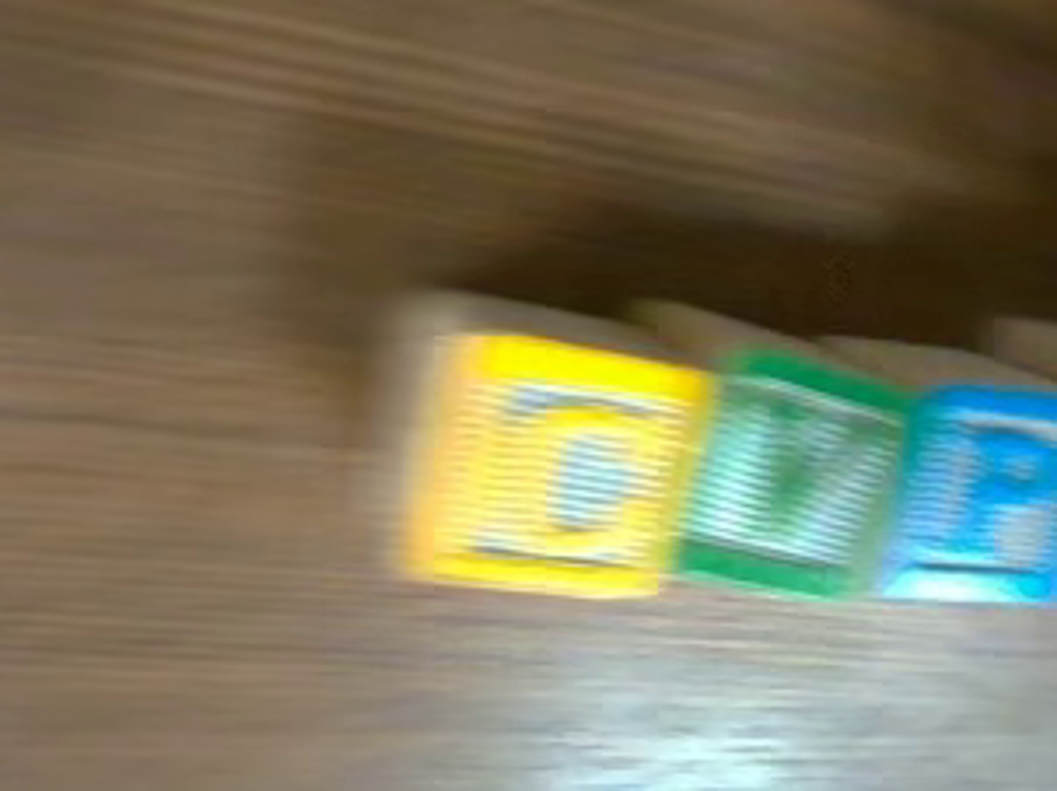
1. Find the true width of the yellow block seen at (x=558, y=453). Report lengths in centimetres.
3.0 cm.
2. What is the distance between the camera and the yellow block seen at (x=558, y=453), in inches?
4.9 in.
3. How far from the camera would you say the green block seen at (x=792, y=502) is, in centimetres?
13.6 cm.
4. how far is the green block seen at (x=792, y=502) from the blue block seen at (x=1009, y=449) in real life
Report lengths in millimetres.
30 mm.
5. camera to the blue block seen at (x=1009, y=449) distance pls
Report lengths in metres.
0.142 m.
